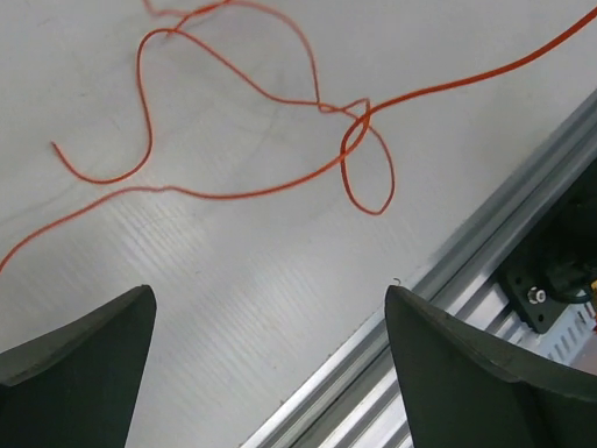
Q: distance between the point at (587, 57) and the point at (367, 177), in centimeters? ~27.3 centimeters
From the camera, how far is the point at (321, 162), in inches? ~12.5 inches
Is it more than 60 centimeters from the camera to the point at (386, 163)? No
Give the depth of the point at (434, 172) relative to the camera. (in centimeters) ~35.8 centimeters
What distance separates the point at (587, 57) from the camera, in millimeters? ~442 millimeters
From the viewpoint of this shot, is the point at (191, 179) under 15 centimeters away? No
